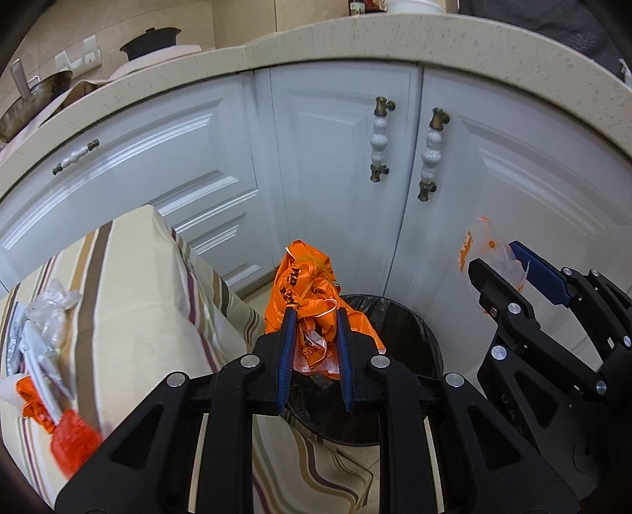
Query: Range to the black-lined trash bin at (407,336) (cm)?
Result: 41.1 centimeters
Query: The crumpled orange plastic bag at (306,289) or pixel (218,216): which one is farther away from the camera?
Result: pixel (218,216)
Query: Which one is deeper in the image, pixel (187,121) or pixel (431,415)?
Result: pixel (187,121)
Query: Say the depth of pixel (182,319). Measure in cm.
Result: 17.8 centimeters
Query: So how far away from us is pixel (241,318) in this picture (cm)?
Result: 49.5 centimeters
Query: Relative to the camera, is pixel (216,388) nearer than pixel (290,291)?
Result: yes
